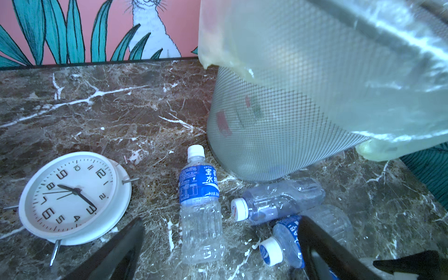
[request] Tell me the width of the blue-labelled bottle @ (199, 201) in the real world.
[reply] Roughly 5.8 cm
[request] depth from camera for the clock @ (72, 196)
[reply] Roughly 20.7 cm
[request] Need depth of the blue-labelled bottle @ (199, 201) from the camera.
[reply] Roughly 22.7 cm
